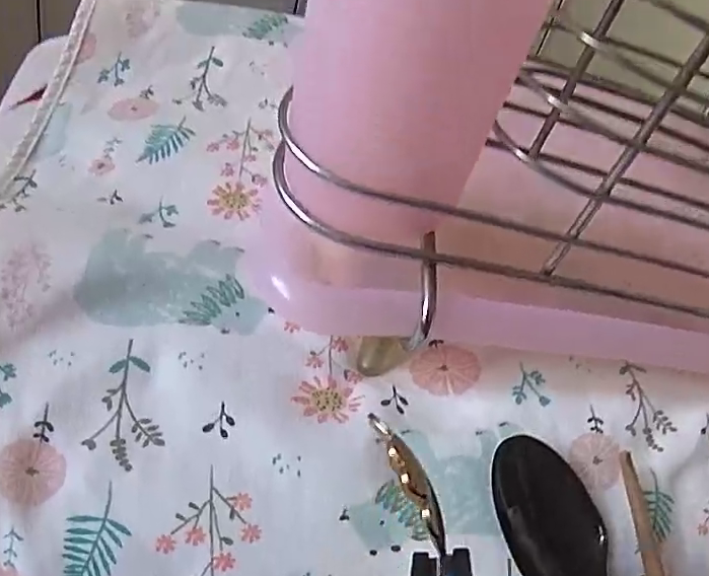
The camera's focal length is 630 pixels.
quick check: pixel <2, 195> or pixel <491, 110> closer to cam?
pixel <491, 110>
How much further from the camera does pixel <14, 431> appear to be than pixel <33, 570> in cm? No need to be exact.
2 centimetres
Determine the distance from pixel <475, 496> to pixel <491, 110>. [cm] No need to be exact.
11 centimetres
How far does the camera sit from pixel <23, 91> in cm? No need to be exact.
27 centimetres
